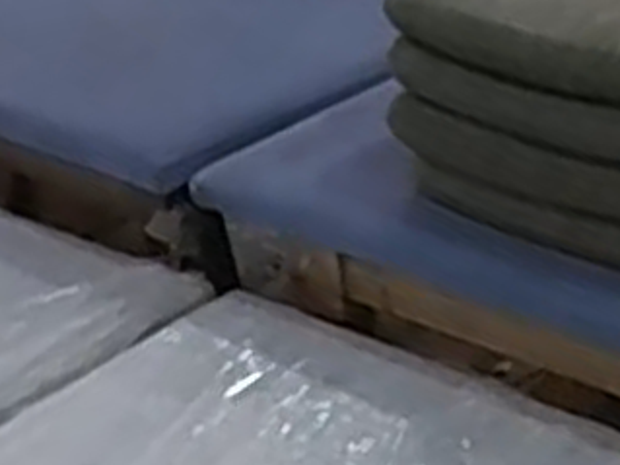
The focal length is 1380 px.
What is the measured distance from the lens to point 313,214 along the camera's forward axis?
1.721m

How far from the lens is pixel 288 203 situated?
1.736 metres

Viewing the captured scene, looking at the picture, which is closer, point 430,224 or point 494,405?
point 494,405

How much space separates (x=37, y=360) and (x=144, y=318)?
13.5 centimetres

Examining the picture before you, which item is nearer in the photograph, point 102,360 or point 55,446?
point 55,446

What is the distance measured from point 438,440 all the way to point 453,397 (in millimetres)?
79

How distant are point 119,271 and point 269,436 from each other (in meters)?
0.420

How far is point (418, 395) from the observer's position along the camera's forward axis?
145.9 cm

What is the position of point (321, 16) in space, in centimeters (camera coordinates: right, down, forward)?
(1.9, -33.8, 218.2)

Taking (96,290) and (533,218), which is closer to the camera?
(533,218)

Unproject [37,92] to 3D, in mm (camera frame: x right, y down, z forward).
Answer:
(-374, -193, 1968)

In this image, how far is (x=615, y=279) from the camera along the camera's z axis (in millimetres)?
1419

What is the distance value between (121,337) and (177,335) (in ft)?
0.218

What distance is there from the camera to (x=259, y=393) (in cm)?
150.7

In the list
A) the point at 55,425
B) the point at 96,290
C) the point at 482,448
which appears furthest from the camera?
the point at 96,290

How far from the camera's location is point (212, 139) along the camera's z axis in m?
1.780

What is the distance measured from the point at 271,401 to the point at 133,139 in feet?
1.483

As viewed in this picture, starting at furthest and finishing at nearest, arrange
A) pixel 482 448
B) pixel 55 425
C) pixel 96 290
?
1. pixel 96 290
2. pixel 55 425
3. pixel 482 448

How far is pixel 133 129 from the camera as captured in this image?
181.1 cm

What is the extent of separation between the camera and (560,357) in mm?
1489

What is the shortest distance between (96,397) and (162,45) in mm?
723

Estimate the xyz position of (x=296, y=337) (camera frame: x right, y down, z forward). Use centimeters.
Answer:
(-1.6, 12.3, 162.6)

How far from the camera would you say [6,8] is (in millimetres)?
2340
